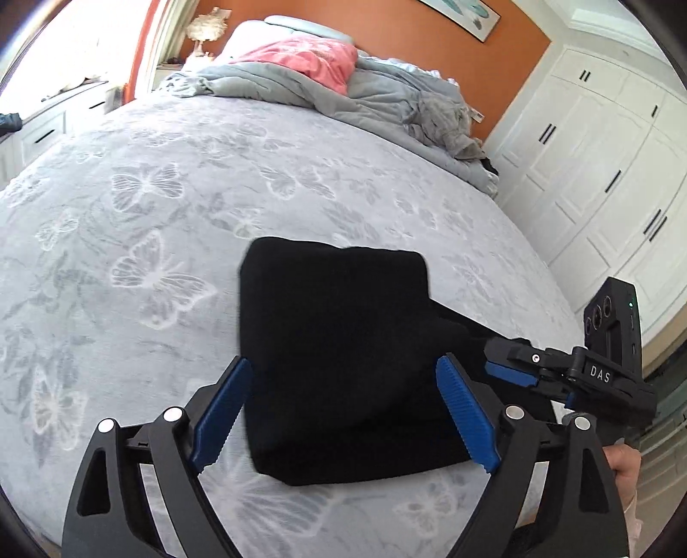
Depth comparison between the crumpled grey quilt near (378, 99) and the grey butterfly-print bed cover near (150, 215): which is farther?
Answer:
crumpled grey quilt
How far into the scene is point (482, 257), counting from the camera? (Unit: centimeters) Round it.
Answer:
59
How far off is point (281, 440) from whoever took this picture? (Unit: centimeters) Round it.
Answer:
15
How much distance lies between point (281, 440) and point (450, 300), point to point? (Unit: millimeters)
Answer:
330
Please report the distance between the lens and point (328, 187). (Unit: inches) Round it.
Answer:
19
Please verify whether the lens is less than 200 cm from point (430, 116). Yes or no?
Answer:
yes
